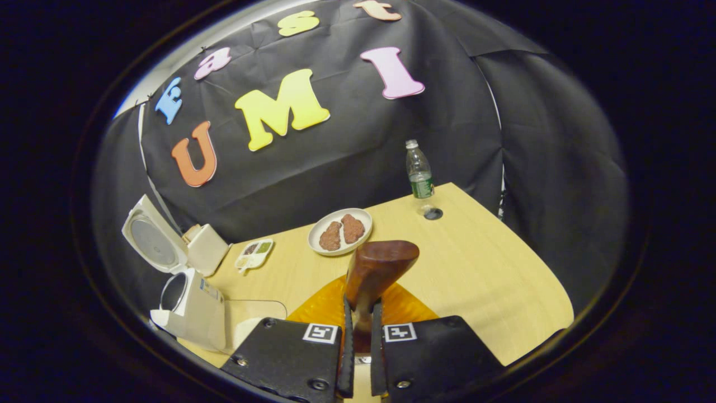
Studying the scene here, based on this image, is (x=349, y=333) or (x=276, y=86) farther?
(x=276, y=86)

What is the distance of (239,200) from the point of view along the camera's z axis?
0.671 m

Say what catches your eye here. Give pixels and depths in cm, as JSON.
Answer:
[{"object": "table", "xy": [492, 280], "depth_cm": 22.5}, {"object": "wooden spoon", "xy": [376, 269], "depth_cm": 7.5}]

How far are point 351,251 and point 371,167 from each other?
1.232ft

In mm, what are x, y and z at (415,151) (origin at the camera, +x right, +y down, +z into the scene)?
(137, -148, 407)

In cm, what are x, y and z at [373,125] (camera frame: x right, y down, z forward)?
(5.1, -33.3, 59.4)

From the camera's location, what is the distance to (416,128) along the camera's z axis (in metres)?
0.605

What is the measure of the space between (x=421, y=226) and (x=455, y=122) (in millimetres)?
531

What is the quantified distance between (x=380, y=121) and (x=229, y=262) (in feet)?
2.844

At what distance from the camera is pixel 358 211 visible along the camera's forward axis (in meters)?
0.563

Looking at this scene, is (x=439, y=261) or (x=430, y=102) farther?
(x=430, y=102)

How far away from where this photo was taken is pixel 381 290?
8.6cm

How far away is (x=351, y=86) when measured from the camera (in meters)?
0.529

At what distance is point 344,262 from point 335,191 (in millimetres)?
363

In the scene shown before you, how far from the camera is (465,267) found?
0.279 meters

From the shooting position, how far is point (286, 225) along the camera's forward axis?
2.437 feet

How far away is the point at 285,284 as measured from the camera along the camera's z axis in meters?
0.390

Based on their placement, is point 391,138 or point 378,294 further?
point 391,138
